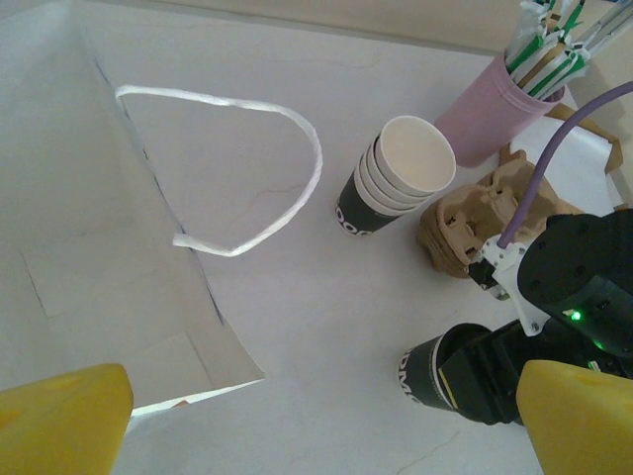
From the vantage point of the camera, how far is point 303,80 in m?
0.586

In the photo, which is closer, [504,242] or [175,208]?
[504,242]

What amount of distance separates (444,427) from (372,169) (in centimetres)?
31.5

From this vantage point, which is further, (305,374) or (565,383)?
(305,374)

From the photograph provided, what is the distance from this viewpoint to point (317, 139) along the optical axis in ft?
1.766

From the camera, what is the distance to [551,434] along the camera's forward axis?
0.082 metres

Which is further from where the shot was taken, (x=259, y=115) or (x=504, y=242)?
(x=259, y=115)

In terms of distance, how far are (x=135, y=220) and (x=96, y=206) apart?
0.042 metres

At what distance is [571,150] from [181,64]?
0.661m

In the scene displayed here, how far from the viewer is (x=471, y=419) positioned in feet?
1.073

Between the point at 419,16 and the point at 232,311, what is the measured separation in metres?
0.605

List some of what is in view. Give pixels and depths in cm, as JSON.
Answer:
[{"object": "brown cardboard carrier", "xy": [461, 224], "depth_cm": 52.4}, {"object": "white loop handle", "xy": [247, 169], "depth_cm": 49.9}]

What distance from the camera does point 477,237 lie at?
52.2 cm

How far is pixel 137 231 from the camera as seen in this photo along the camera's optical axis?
1.400 feet

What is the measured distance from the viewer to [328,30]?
2.149 feet

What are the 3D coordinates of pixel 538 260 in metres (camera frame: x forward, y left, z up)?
(0.220, -0.126, -0.014)

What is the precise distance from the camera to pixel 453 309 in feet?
1.711

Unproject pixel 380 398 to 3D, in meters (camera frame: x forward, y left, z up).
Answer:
(0.446, -0.073, -0.185)
